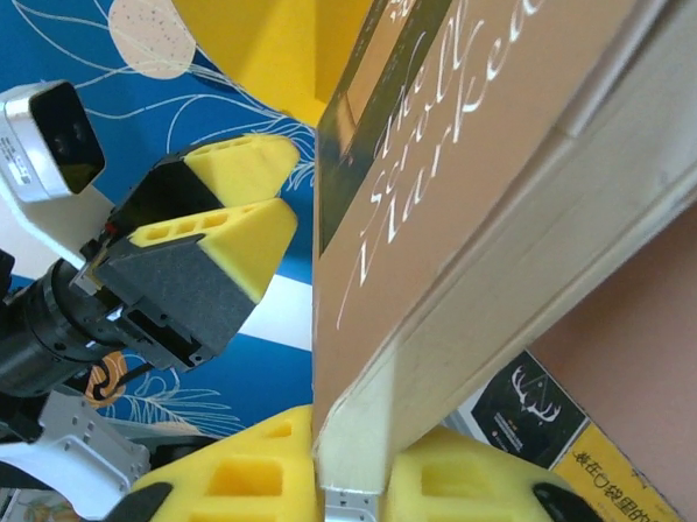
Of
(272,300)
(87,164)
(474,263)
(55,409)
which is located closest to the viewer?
(474,263)

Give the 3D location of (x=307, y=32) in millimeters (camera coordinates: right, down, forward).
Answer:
(-22, -121, 242)

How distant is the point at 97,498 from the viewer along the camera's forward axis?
39.0cm

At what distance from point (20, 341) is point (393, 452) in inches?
9.75

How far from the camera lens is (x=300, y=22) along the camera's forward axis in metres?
0.240

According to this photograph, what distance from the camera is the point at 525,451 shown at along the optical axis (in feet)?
1.799

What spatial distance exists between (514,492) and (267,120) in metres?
0.622

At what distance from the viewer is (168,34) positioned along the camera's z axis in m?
0.557

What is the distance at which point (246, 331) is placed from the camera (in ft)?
2.526

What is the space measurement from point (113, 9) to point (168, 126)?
14.0 centimetres

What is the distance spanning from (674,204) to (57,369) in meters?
0.290

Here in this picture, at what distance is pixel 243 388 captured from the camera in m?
0.823

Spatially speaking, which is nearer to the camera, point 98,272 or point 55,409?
point 98,272

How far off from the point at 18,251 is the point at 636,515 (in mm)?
833

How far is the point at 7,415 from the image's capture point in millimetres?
265

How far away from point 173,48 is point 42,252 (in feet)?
1.192

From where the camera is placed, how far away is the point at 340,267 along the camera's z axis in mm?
99

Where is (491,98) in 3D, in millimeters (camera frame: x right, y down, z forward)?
(20, -22, 63)

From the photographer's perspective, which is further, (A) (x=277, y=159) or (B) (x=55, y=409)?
(B) (x=55, y=409)

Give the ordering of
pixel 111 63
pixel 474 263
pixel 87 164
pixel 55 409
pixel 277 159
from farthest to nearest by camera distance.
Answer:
pixel 111 63 > pixel 55 409 > pixel 277 159 > pixel 87 164 > pixel 474 263

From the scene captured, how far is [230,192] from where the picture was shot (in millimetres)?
267

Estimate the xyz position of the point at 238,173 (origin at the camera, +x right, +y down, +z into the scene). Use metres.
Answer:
(-0.063, -0.050, 0.261)

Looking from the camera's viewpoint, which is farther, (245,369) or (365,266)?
(245,369)
